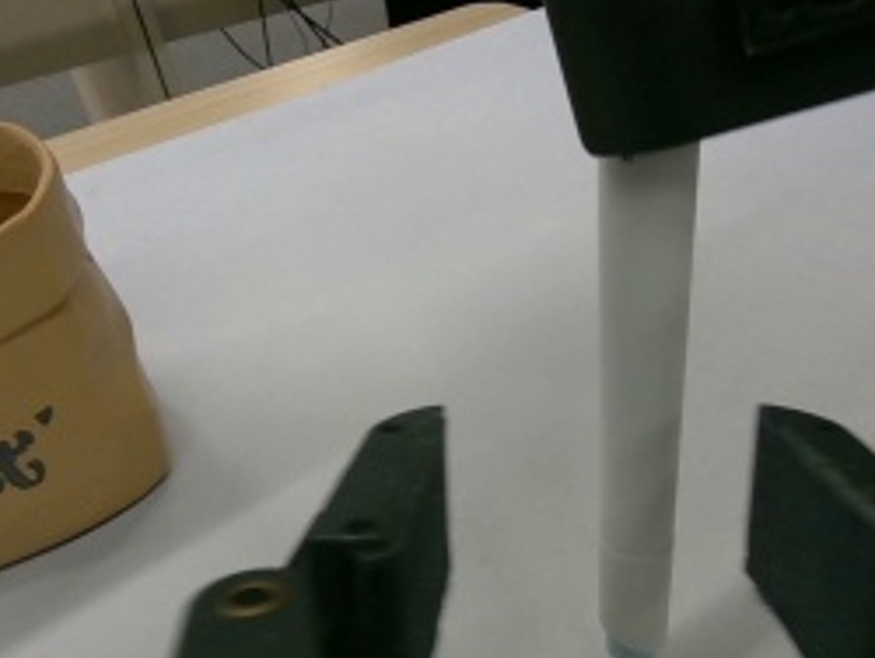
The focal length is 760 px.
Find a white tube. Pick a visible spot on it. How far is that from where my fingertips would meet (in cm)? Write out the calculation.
Where the fingertips would meet: at (603, 463), depth ~ 11.4 cm
White tube: at (649, 183), depth ~ 9.1 cm
Forward = object depth - fingertip depth = 9.1 - 11.4 = -2.3 cm
Right of the fingertips ~ 0.4 cm
Down from the fingertips ~ -3.5 cm
Distance = sqrt(forward**2 + right**2 + down**2) = sqrt((-2.3)**2 + 0.4**2 + (-3.5)**2) = 4.2 cm
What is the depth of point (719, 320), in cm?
24.0
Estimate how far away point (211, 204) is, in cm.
29.8
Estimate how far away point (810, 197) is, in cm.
29.4
